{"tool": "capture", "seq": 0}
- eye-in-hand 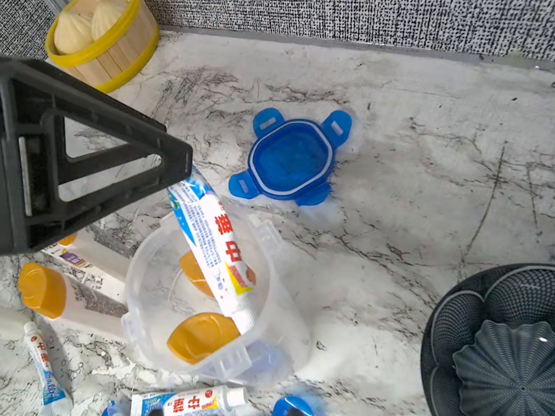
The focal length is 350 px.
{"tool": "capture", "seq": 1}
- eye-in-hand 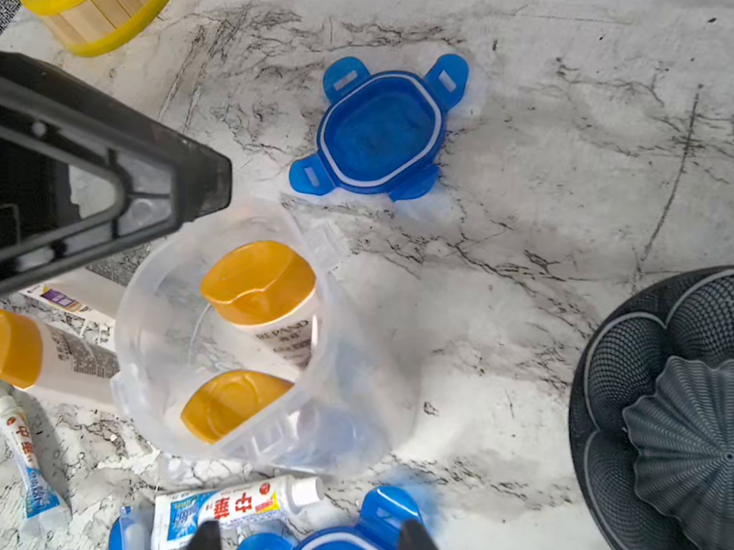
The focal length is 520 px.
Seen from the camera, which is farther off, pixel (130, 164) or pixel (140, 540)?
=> pixel (140, 540)
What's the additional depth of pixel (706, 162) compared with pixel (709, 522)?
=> 6.9 centimetres
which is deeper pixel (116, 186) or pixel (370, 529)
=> pixel (370, 529)
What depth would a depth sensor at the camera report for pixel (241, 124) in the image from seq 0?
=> 40.7 centimetres
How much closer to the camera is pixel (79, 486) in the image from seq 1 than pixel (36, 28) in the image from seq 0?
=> 32.8 centimetres
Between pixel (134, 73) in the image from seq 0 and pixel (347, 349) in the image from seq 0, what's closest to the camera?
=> pixel (347, 349) in the image from seq 0
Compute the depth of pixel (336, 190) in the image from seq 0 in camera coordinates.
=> 33.4 centimetres
